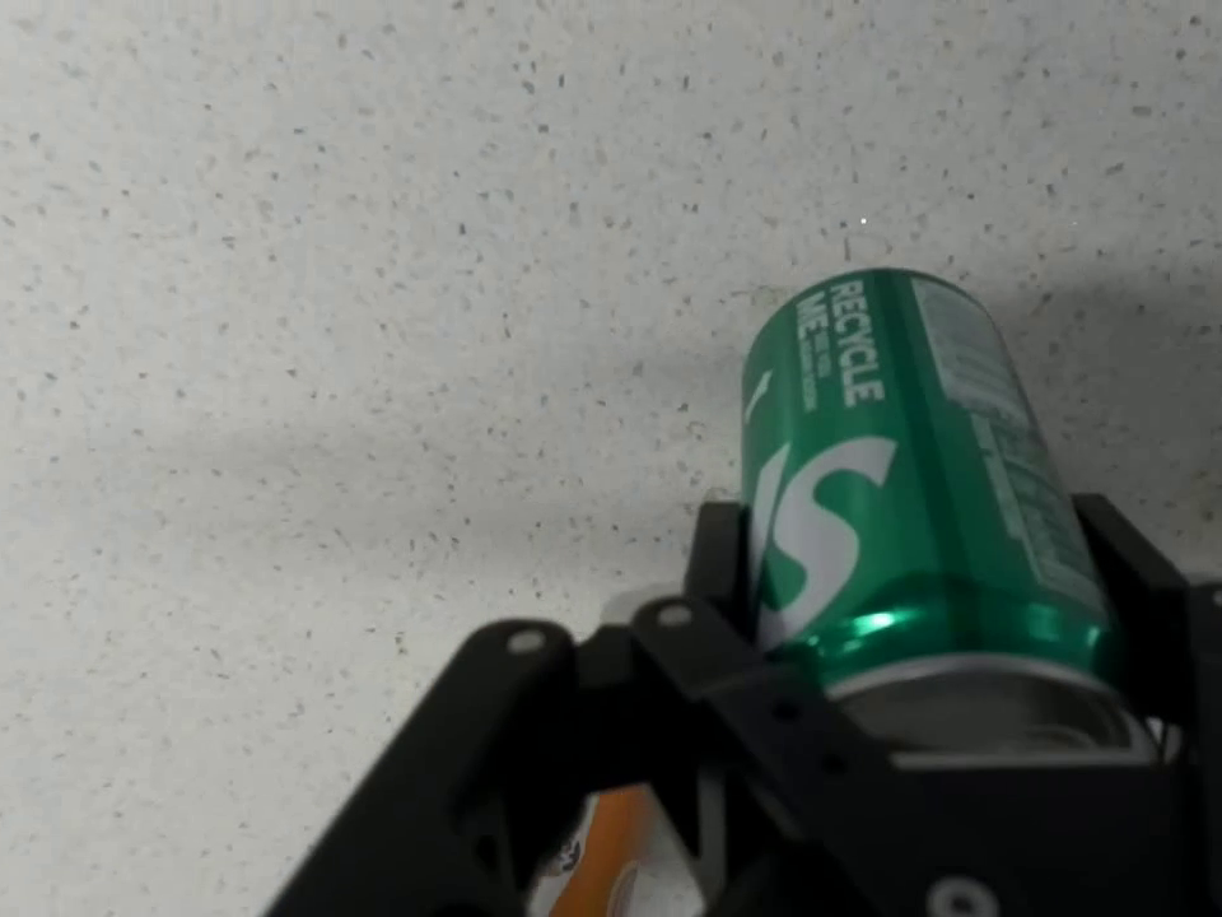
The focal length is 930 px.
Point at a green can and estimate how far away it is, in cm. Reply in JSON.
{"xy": [928, 596], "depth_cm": 11.8}
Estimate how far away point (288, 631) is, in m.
0.296
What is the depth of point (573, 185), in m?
0.229
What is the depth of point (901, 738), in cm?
11.4
